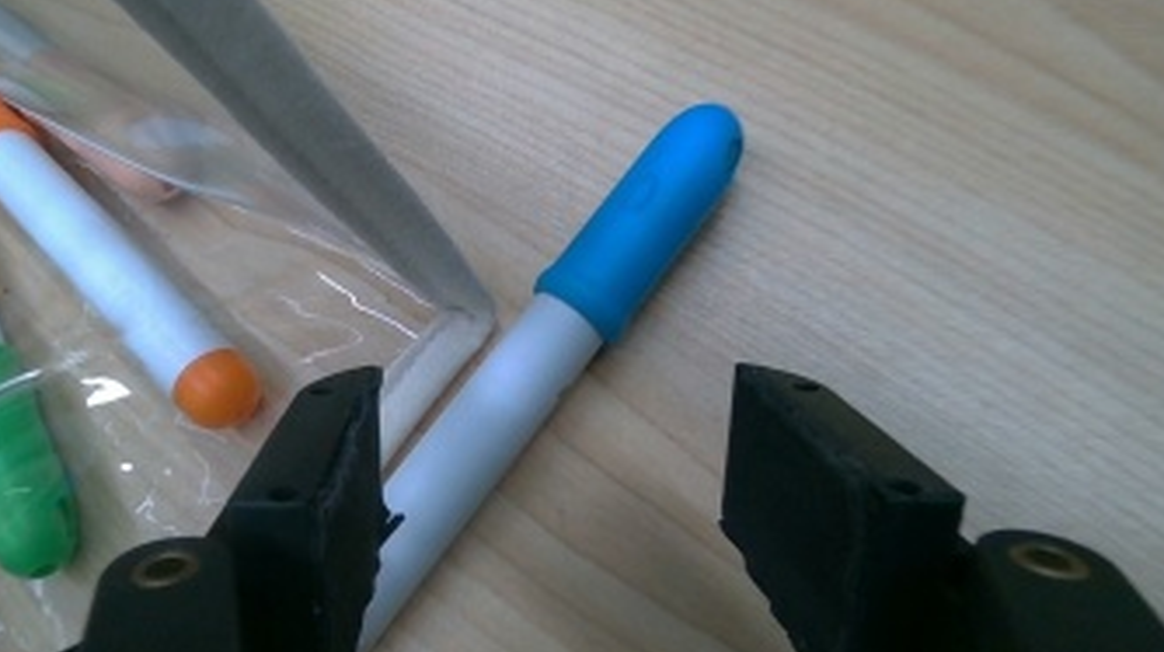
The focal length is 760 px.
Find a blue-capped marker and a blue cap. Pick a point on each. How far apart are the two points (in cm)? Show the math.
Blue-capped marker: pixel (597, 287), depth ≈ 12.5 cm
Blue cap: pixel (629, 245), depth ≈ 12.6 cm
Offset across the image ≈ 0.9 cm
Depth offset = 12.6 − 12.5 = 0.1 cm
Total distance = √(offset across the image² + depth offset²) = √(0.9² + 0.1²) = 0.9 cm
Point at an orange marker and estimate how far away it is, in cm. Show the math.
Location: (179, 346)
Opposite edges: (52, 255), (101, 210)
Size in the image = √((101 − 52)² + (255 − 210)²) = 67 px
Real size ≈ 1.3 cm
Depth = focal length × real size / size in the image = 760 × 1.3 / 67 = 14.7 cm
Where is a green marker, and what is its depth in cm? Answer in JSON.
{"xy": [5, 461], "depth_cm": 13.8}
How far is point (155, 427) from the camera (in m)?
0.151
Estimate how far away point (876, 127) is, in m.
0.141
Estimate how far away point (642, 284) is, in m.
0.128
